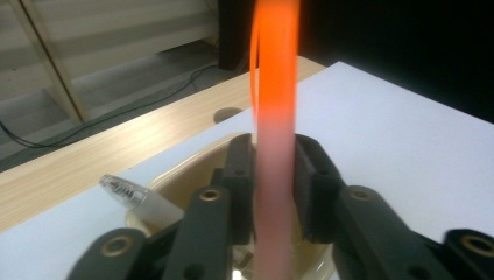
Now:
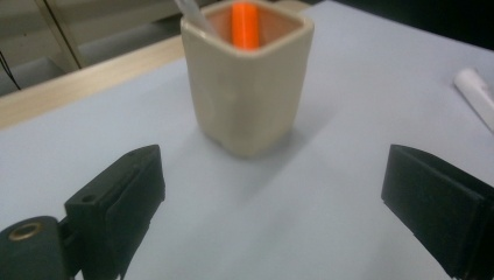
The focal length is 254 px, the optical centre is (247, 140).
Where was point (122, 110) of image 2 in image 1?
[65, 251]
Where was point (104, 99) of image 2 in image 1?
[42, 229]
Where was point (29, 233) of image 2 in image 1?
on the gripper
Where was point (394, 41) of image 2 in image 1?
[425, 125]
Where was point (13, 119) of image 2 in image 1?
out of view
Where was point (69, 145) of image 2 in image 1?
out of view
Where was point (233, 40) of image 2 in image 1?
hidden
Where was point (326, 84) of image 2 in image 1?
hidden
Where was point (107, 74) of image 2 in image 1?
[66, 166]
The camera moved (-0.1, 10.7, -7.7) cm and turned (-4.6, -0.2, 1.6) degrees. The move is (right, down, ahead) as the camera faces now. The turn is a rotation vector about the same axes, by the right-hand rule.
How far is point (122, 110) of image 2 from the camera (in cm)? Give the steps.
Match in image 1: (65, 251)
Lens distortion: small
Corrected for the turn = (65, 251) rotated by (4.6, 0.2, -1.6) degrees = (75, 232)
Parallax in y = 232 - 110 = 122 px
Pixels from centre = 232 - 140 = 92 px
Depth = (focal length * move down - pixels from centre * move ahead) / parallax = (254 * 10.7 - 92 * (-7.7)) / 122 = (2717.8 - (-708.4)) / 122 = 3426.2 / 122 = 28.1 cm
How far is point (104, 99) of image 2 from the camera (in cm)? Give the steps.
Match in image 1: (42, 229)
Lens distortion: small
Corrected for the turn = (42, 229) rotated by (4.6, 0.2, -1.6) degrees = (51, 212)
Parallax in y = 212 - 99 = 113 px
Pixels from centre = 212 - 140 = 72 px
Depth = (focal length * move down - pixels from centre * move ahead) / parallax = (254 * 10.7 - 72 * (-7.7)) / 113 = (2717.8 - (-554.4)) / 113 = 3272.2 / 113 = 29.0 cm
